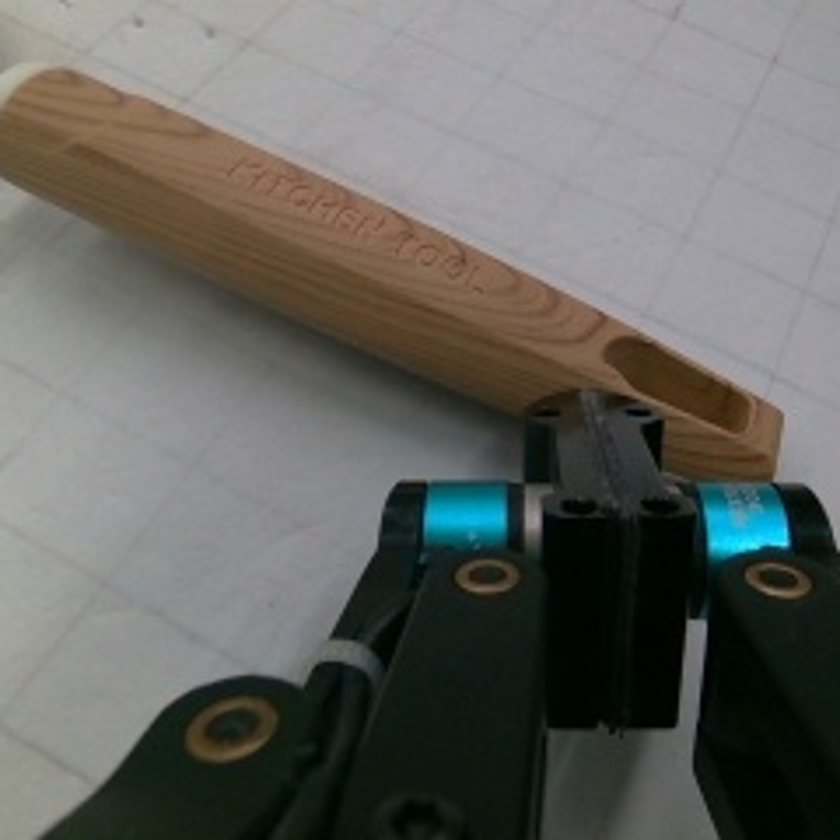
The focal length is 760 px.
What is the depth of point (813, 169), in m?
0.15
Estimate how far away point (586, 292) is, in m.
0.13
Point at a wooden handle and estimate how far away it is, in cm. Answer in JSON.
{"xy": [267, 225], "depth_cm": 10.5}
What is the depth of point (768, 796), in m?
0.06
